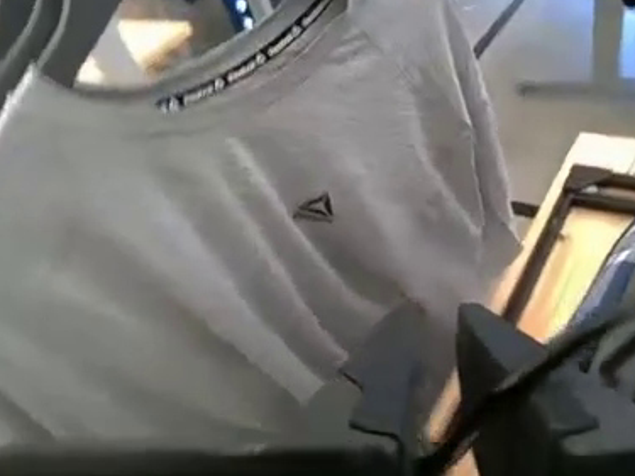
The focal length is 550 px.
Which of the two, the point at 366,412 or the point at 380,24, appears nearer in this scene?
the point at 366,412

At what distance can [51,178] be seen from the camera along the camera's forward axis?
364 millimetres

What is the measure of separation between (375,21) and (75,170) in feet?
0.761

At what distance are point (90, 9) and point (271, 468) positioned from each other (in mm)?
397

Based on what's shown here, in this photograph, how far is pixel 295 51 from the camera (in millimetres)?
403

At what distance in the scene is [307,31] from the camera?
1.324ft

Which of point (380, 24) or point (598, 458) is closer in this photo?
point (598, 458)

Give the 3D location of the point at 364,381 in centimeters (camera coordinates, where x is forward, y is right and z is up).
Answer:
(7.0, 0.6, -1.9)

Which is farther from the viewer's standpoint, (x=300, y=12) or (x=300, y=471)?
(x=300, y=12)

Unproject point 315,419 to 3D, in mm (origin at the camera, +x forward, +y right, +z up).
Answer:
(63, 0, -20)

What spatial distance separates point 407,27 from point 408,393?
394 millimetres

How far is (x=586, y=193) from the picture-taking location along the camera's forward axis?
0.768m

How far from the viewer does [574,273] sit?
27.11 inches

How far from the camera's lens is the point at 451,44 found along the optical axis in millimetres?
428

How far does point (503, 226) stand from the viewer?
18.67 inches

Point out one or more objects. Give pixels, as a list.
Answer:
- thin dark hanger rod [478,412]

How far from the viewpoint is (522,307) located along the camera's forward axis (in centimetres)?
67.8

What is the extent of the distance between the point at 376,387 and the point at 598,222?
2.542 feet
